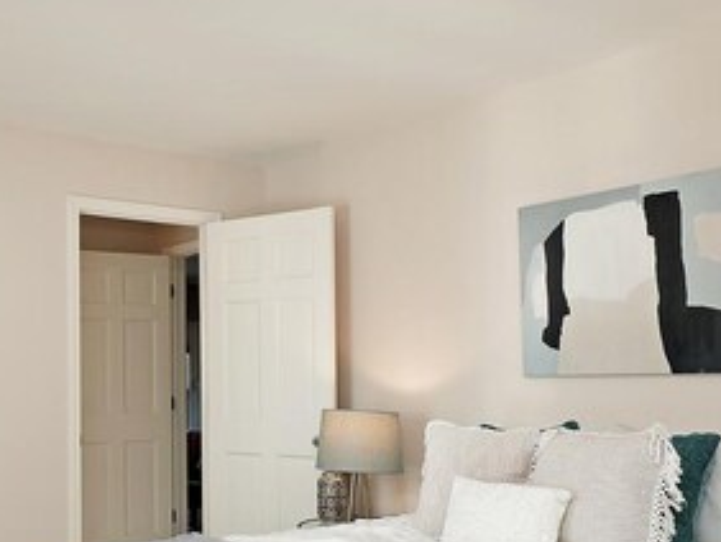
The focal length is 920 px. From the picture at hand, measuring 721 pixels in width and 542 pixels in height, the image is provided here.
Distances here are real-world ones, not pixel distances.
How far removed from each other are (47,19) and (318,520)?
258 cm

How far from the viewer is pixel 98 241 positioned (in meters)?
5.90

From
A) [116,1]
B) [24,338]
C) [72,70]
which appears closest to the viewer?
[116,1]

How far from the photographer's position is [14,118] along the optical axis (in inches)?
169

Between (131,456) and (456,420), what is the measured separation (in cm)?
231

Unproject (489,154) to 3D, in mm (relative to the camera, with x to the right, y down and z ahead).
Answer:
(539, -497, 4297)

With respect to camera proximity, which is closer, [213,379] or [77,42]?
[77,42]

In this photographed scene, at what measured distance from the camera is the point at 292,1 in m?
3.20

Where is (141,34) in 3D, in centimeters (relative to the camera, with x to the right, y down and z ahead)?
(-80, -86, 338)

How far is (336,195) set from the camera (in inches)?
197

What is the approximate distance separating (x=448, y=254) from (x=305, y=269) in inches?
30.4

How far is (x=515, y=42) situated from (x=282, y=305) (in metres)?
1.80

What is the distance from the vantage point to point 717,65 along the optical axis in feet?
11.8

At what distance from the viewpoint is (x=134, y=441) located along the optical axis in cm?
562

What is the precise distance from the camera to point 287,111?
175 inches

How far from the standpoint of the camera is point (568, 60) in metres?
3.94

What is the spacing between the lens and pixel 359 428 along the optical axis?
13.8ft

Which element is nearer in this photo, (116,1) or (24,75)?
(116,1)

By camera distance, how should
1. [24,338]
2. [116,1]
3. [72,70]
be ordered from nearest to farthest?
[116,1]
[72,70]
[24,338]

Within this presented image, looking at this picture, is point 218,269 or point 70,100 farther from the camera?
point 218,269

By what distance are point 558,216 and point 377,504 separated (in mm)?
1641

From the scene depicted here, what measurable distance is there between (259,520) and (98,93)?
2.32 m

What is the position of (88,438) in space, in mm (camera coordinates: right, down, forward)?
(-1654, 1017, 5388)
